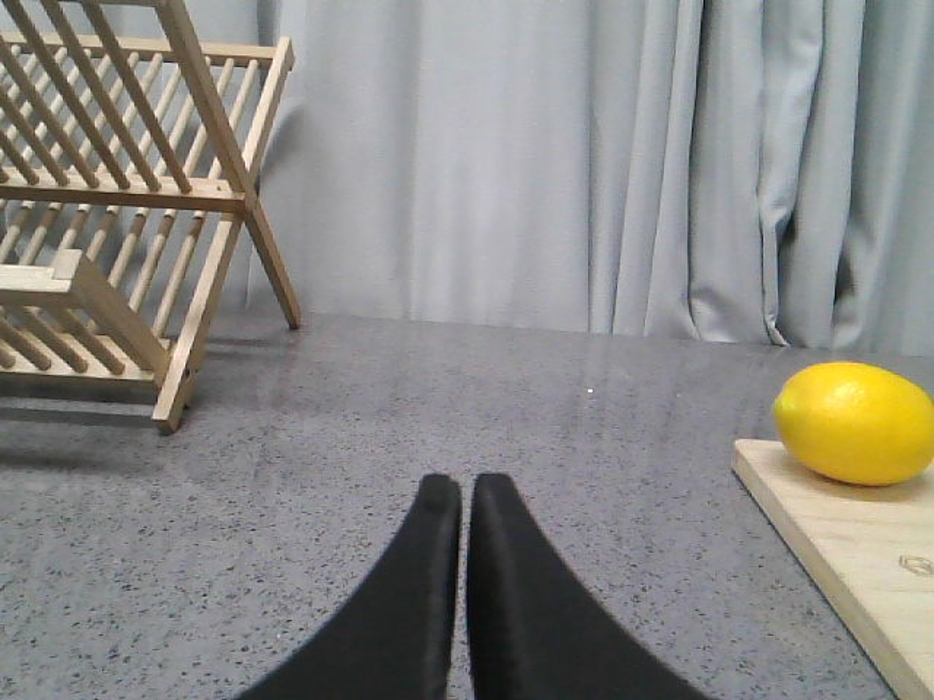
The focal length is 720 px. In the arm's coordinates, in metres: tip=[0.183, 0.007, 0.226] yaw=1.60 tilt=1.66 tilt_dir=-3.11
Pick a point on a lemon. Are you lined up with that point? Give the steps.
Lemon: pixel (854, 422)
Spot straight below the gripper: below the image
Offset right in the image ≈ 0.202 m
Offset up in the image ≈ 0.233 m
Image right, in the arm's axes = (cos(yaw), sin(yaw)) = (cos(1.60), sin(1.60)) = (-0.029, 1.000)
Image up, in the arm's axes = (-sin(yaw), cos(yaw)) = (-1.000, -0.029)
Move = offset right · image right + offset up · image up = 0.202 · (-0.029, 1.000) + 0.233 · (-1.000, -0.029) = (-0.239, 0.195) m
Target = tip + move = (0.183, 0.007) + (-0.239, 0.195) = (-0.056, 0.202) m
Length of the move = √((-0.239)² + 0.195²) = 0.308 m
Lined up (within 0.02 m)? 0.308 ≥ 0.02, so no
